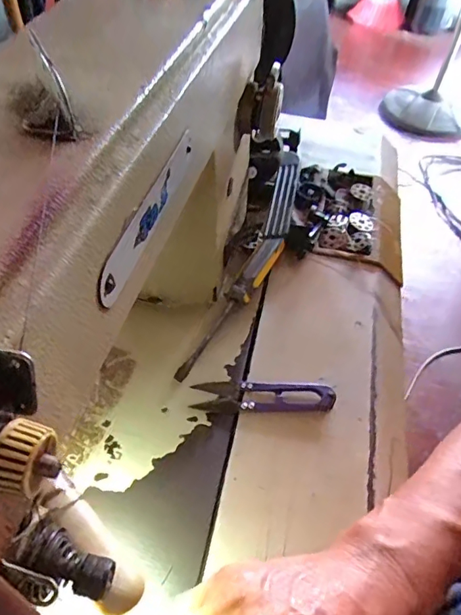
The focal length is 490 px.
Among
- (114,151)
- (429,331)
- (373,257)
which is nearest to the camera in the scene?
(114,151)

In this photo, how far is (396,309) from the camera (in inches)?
17.50

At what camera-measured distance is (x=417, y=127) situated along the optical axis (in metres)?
2.252

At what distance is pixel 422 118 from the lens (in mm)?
2199

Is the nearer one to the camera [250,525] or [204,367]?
[250,525]

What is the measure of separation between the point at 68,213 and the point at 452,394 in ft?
4.382

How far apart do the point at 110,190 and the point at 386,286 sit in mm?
339

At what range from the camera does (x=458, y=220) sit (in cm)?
177.3

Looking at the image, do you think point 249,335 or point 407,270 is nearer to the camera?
point 249,335

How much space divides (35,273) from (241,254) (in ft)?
1.064

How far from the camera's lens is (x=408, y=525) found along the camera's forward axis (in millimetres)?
257

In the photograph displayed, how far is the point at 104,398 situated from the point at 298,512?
151mm

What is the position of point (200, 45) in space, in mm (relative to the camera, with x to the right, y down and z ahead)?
(-15, -132, 245)

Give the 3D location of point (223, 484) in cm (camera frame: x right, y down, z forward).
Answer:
(-0.4, 11.2, 30.7)

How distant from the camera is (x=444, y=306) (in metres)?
1.536

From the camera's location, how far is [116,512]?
290 mm

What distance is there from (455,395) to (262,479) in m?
1.140

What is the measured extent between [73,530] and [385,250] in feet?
1.284

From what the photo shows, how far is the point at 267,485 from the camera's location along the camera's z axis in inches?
12.10

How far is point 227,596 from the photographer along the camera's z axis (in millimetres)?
221

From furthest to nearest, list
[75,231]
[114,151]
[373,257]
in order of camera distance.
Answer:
[373,257]
[114,151]
[75,231]

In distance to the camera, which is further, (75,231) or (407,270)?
(407,270)

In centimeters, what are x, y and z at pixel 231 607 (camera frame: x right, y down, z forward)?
(0.1, 13.2, 21.3)
